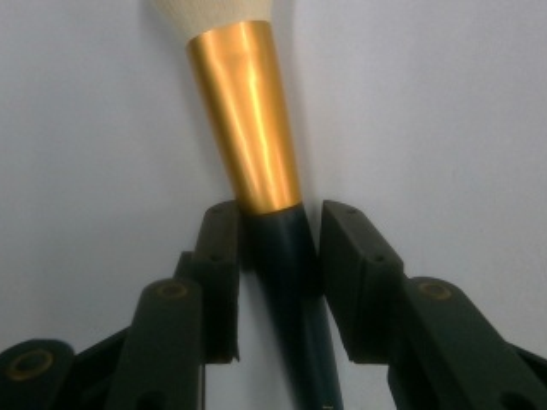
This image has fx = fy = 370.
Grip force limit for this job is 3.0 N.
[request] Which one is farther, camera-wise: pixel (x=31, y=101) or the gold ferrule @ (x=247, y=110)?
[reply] Pixel (x=31, y=101).
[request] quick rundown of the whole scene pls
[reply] A brush with pale bristles, a gold metal collar and a dark handle lies at a slight tilt against a plain light grey background. Two black gripper fingers come in from the bottom, one on each side of the handle. Nothing else is in view.
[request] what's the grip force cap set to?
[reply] The grip force limit is 3.0 N.
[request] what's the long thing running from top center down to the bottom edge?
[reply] It's a brush with pale bristles, a shiny gold ferrule and a dark handle.
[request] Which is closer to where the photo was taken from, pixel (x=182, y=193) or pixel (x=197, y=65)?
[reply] Pixel (x=197, y=65).
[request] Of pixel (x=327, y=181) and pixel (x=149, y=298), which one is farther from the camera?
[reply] Pixel (x=327, y=181).
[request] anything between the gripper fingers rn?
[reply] Yes, the dark handle of a brush is between the fingers, just below its gold collar.
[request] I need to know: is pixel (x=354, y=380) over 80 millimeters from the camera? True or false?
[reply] True.
